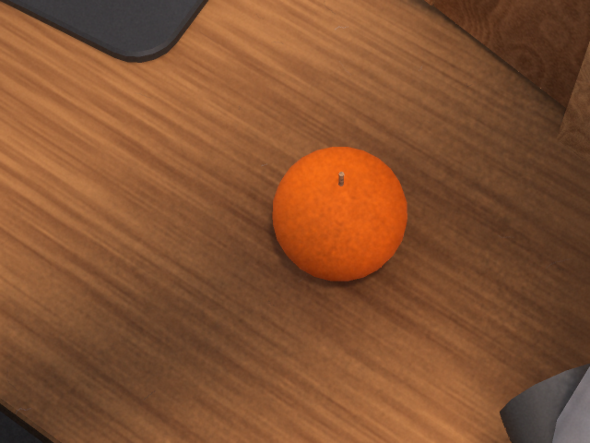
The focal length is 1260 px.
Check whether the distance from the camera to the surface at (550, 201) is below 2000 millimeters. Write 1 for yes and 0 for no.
1

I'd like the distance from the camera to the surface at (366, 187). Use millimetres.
roughly 611 millimeters

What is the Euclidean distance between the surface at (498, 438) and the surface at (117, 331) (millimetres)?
roughly 199 millimeters

